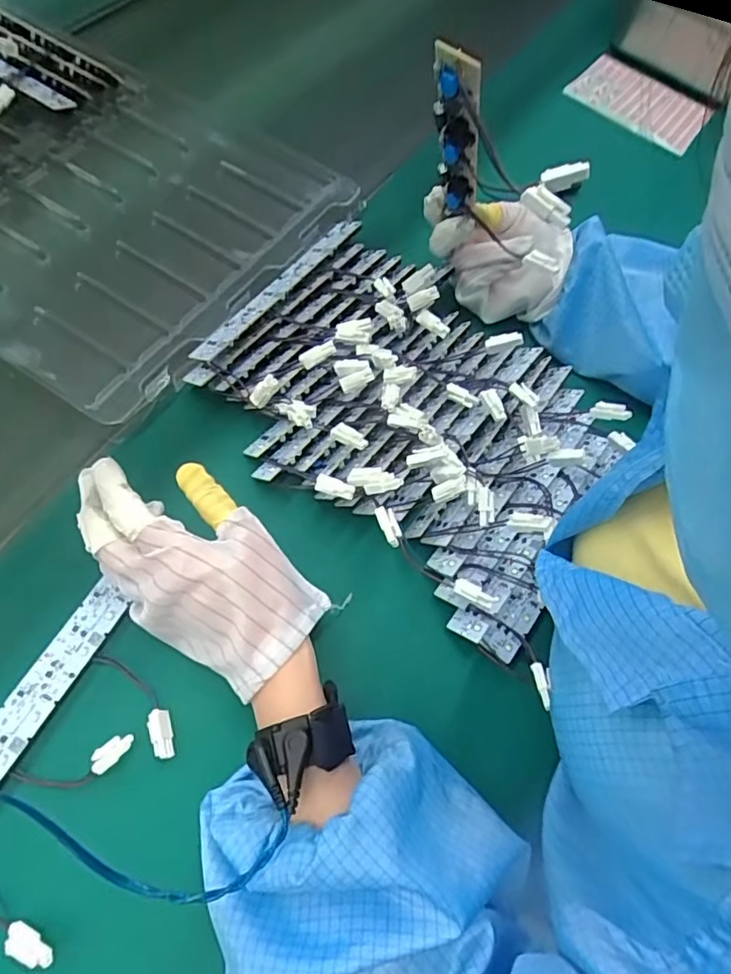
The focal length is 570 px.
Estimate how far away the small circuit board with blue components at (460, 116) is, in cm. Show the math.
Opposite edges: (457, 47), (457, 214)
True size ≈ 9.9 cm
Apparent size = 214 − 47 = 167 px
Depth = focal length × true size ÷ apparent size = 570 × 9.9 ÷ 167 = 33.8 cm
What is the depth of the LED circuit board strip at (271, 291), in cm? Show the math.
Opposite edges: (197, 361), (356, 221)
True size ≈ 16.7 cm
Apparent size = √((356 − 197)² + (361 − 221)²) = 212 px
Depth = focal length × true size ÷ apparent size = 570 × 16.7 ÷ 212 = 44.9 cm
